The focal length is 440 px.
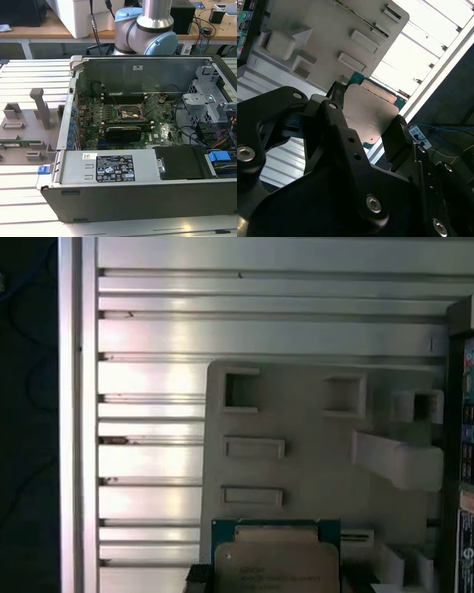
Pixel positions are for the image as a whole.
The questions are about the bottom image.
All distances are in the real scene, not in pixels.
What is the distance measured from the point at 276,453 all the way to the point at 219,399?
0.248 feet

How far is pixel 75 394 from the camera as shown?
416 millimetres

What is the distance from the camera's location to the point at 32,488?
1.242m

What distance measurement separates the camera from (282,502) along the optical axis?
0.401 m

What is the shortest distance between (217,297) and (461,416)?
0.254 metres

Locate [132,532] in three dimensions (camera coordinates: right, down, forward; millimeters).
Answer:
(-100, 113, 422)

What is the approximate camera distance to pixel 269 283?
0.412 m

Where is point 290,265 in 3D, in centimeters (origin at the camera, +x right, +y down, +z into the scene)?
(5.1, -14.1, 41.1)

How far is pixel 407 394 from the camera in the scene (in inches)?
14.86

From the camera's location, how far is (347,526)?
1.351 ft

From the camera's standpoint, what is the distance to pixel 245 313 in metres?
0.416

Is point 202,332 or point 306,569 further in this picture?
point 202,332

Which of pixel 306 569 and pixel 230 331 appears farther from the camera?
pixel 230 331

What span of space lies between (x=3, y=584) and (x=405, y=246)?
1.353m

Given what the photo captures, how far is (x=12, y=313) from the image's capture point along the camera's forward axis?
122.1 cm

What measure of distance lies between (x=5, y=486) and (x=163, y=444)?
1.026m

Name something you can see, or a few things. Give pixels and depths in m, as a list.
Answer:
- slatted table [262,276]: 0.415 m
- grey holder tray [306,453]: 0.411 m
- cpu [275,589]: 0.147 m
